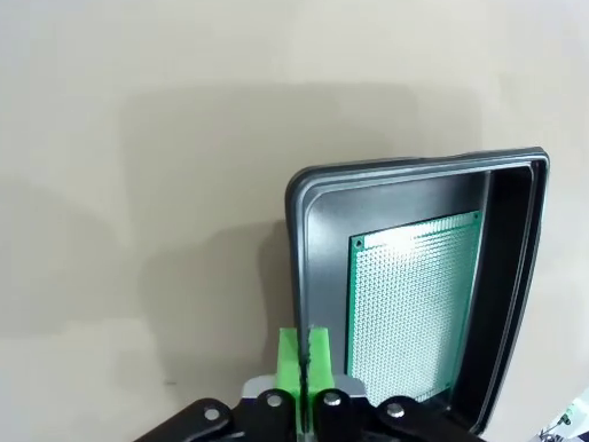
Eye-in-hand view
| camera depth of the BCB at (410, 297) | 18 cm |
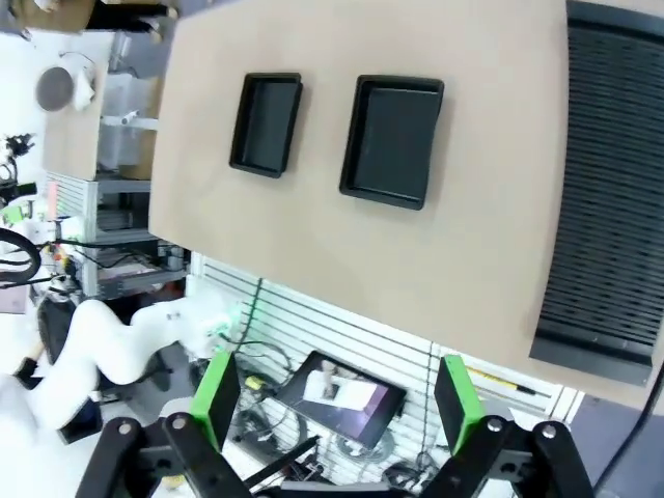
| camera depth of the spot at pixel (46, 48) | 208 cm |
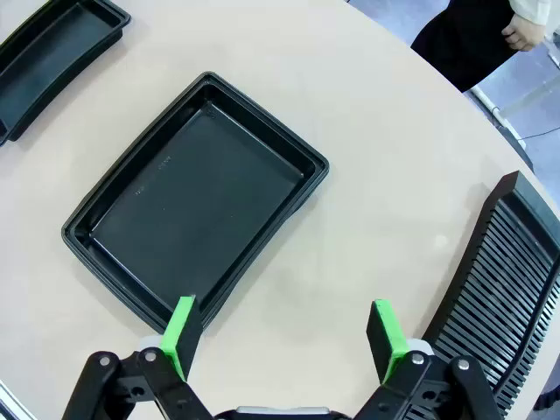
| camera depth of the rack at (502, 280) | 28 cm |
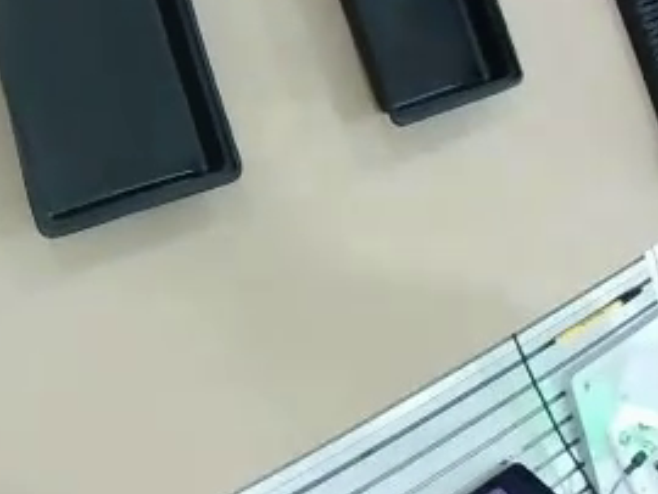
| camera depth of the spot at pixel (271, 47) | 61 cm |
